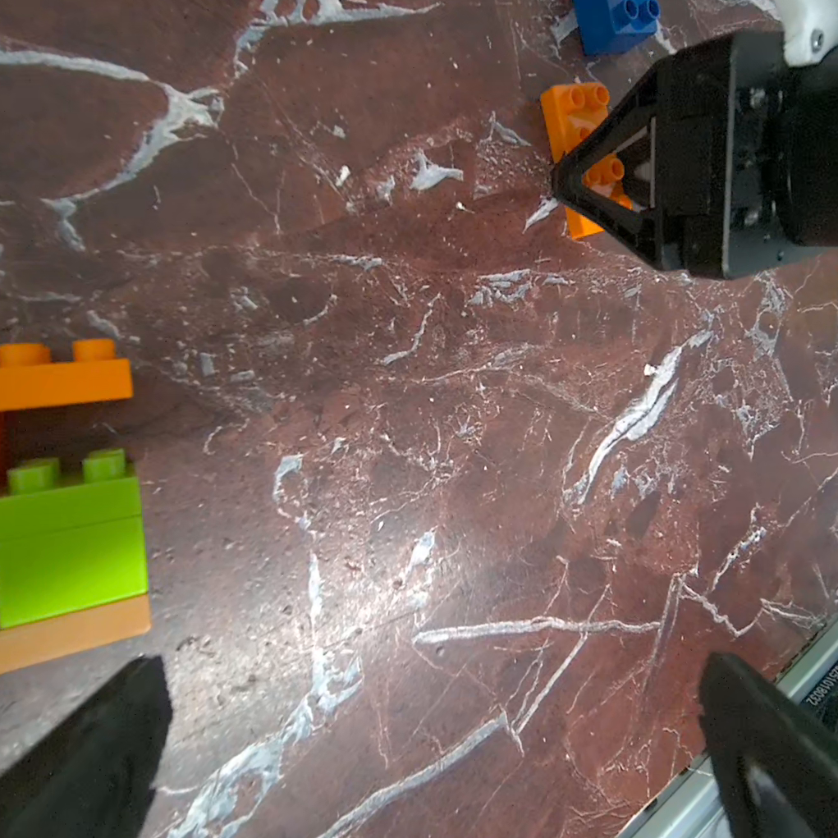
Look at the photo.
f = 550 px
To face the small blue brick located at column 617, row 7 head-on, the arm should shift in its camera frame up.
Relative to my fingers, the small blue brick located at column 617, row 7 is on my right.
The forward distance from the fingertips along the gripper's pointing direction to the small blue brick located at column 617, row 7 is 9.2 inches.
